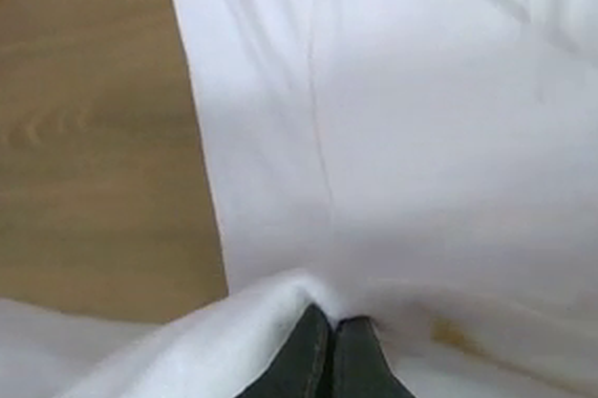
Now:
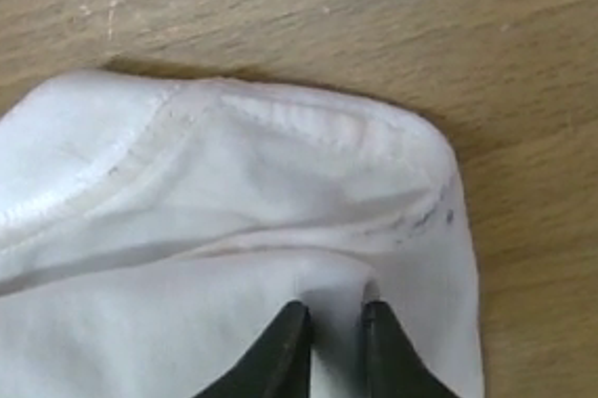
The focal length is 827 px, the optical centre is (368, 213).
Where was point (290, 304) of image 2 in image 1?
moved
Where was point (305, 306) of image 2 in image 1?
moved
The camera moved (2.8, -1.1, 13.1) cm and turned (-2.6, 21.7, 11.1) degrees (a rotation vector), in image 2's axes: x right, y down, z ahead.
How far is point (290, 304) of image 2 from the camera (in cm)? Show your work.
Match in image 1: it moved, so can't triangulate
Depth ≈ 14.7 cm
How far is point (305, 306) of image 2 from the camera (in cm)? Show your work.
Match in image 1: it moved, so can't triangulate
Depth ≈ 14.8 cm
